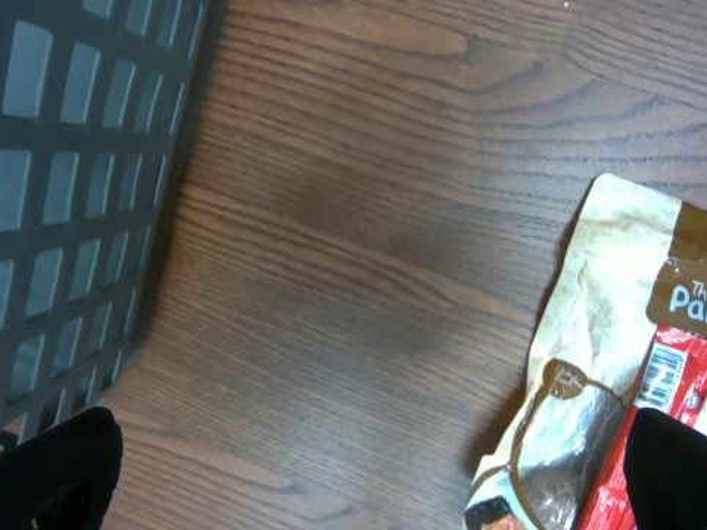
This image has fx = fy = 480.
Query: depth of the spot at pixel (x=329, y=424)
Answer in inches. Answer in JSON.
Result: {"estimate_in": 11.7}
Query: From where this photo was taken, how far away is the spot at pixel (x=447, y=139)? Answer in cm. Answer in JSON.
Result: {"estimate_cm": 25.6}
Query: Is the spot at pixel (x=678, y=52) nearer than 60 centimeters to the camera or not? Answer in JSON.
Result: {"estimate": true}
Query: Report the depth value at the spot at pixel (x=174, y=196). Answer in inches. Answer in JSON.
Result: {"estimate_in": 11.3}
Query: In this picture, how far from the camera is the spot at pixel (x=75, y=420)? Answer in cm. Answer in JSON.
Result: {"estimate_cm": 8.4}
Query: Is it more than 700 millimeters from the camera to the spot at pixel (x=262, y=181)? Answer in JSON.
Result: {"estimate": false}
